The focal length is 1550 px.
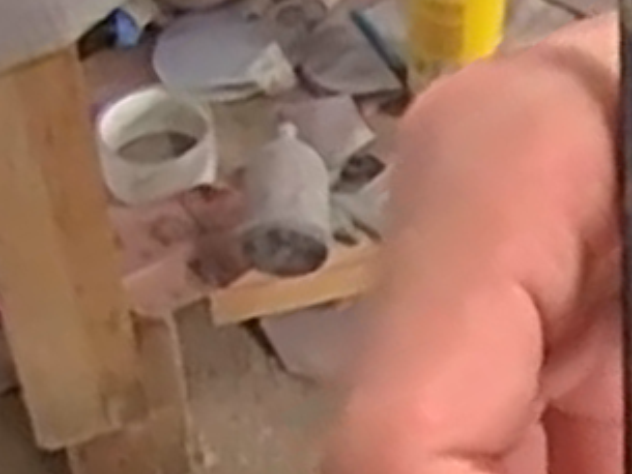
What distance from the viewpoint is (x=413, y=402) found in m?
0.171

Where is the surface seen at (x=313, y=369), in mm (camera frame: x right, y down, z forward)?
(-2, 107, 1262)

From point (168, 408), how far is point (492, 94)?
954mm

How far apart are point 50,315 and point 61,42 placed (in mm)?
230

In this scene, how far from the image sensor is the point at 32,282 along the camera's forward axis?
0.958 m

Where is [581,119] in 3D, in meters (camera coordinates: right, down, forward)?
(0.030, -0.013, 0.175)

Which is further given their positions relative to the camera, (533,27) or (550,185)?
(533,27)

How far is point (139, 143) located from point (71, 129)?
0.264 metres

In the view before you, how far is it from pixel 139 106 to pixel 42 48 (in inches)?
11.55

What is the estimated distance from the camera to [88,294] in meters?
0.967

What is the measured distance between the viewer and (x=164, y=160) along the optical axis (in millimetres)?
1109

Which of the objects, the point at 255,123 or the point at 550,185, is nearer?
the point at 550,185

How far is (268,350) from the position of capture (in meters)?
1.269

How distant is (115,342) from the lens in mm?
1021

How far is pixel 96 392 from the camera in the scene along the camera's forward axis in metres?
1.060

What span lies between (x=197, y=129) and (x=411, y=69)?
6.43 inches

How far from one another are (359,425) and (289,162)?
837mm

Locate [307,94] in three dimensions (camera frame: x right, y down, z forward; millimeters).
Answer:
(-6, -108, 1167)

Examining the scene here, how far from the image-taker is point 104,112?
1121mm

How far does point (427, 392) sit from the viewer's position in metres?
0.171
